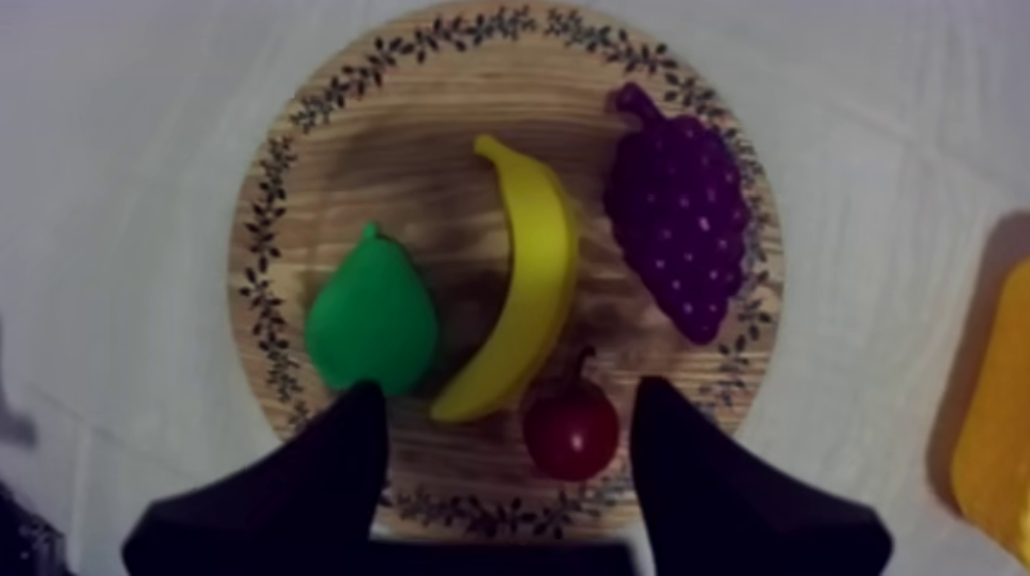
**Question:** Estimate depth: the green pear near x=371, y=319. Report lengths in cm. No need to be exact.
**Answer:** 27 cm

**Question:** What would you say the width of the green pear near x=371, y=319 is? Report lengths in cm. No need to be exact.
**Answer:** 6 cm

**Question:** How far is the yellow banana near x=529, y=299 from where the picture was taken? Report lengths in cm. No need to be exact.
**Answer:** 28 cm

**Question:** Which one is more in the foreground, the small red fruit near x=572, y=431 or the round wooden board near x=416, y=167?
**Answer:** The small red fruit

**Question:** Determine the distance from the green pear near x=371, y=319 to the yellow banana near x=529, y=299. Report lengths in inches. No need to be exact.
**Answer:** 3 in

